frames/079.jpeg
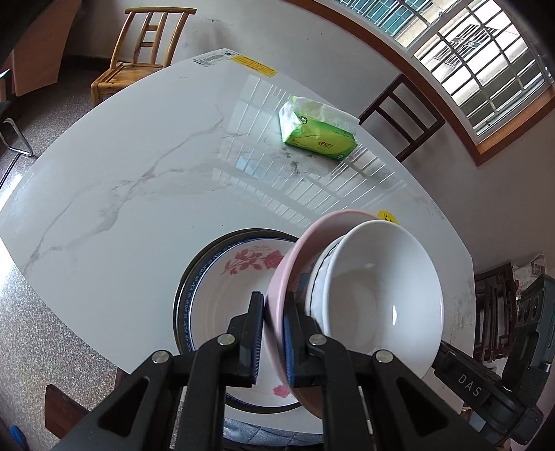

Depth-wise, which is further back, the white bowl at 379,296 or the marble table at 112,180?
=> The marble table
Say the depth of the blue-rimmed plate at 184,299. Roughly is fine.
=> ~169 mm
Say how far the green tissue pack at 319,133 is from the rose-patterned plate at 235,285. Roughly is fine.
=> ~289 mm
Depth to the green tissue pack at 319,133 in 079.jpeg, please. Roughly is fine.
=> ~347 mm
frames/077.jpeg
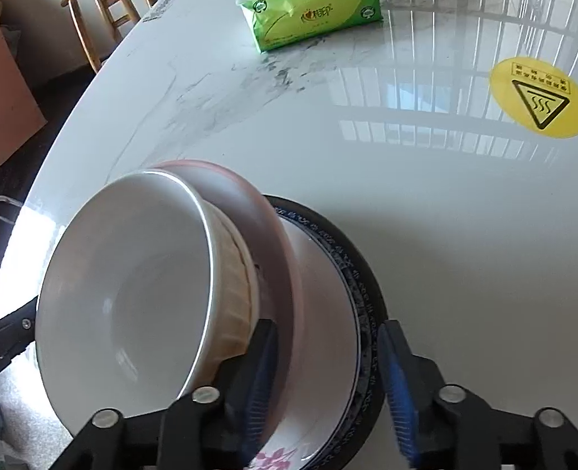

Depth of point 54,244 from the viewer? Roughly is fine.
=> ~344 mm
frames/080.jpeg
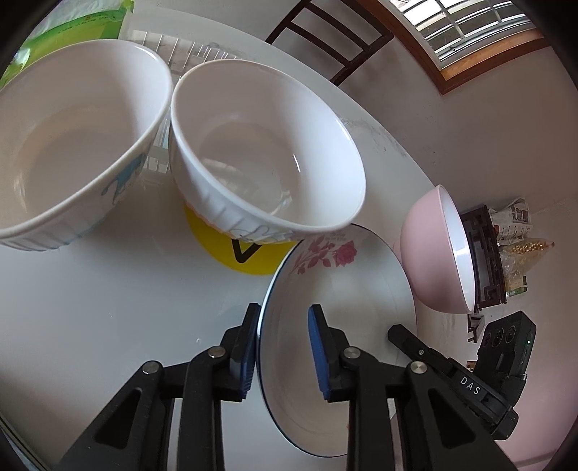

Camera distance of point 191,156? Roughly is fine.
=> ~69 mm
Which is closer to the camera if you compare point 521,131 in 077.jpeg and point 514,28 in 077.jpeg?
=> Point 521,131 in 077.jpeg
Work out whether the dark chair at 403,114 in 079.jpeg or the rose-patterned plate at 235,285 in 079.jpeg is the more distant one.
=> The dark chair
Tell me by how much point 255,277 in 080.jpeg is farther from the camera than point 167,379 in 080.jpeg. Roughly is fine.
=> ~80 mm
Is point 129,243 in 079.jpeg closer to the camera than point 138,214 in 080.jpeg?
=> No
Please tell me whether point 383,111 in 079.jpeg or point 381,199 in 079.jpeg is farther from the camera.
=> Point 383,111 in 079.jpeg
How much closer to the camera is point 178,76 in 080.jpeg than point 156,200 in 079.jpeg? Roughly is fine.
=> 82 mm
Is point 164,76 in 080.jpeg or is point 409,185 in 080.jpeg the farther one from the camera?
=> Point 409,185 in 080.jpeg
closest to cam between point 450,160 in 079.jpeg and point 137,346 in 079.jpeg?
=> Point 137,346 in 079.jpeg
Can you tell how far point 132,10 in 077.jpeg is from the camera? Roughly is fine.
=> ~993 mm
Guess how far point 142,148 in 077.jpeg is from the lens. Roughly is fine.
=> ~344 mm
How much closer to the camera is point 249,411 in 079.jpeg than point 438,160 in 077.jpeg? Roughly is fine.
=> 91 mm
